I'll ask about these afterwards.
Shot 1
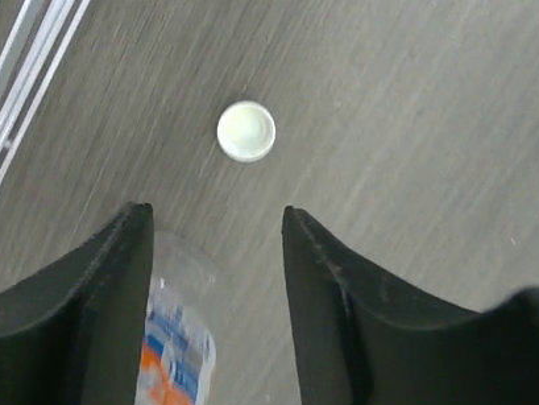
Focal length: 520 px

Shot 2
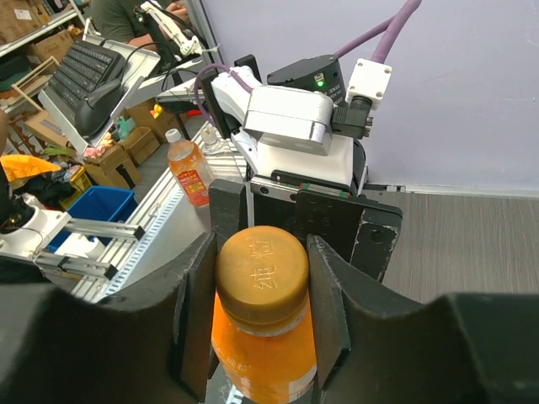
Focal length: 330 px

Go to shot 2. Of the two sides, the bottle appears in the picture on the left.
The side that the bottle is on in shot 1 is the left.
